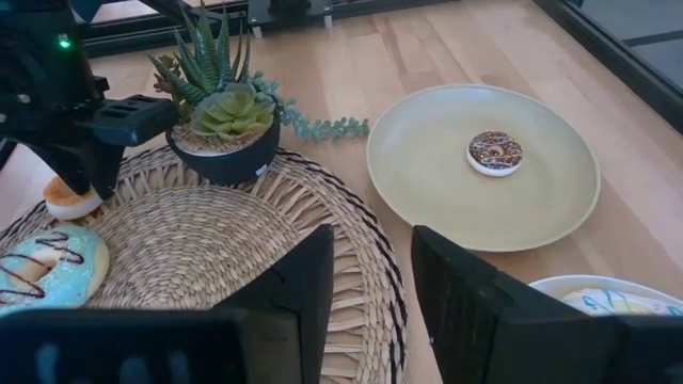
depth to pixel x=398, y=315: 251 millimetres.
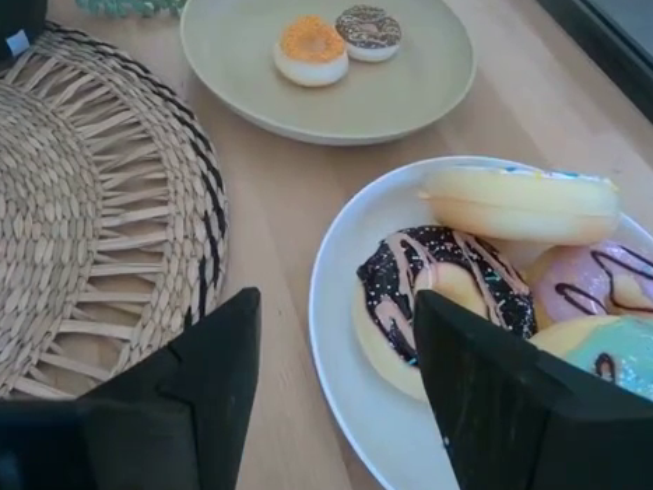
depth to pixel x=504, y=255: 213 millimetres.
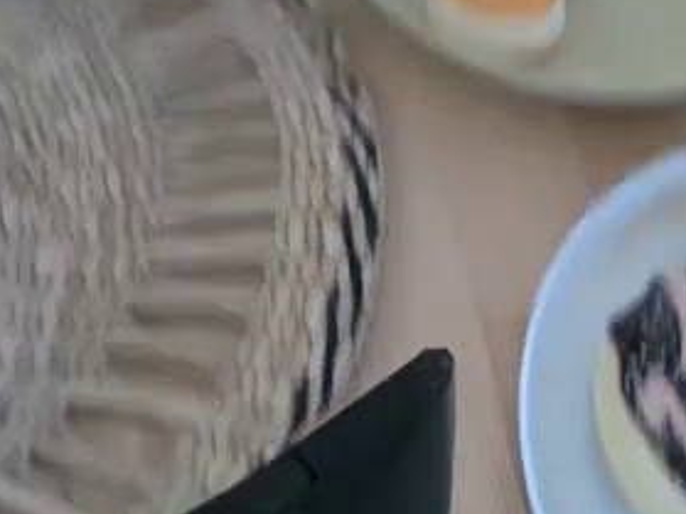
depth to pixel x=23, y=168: 256 millimetres.
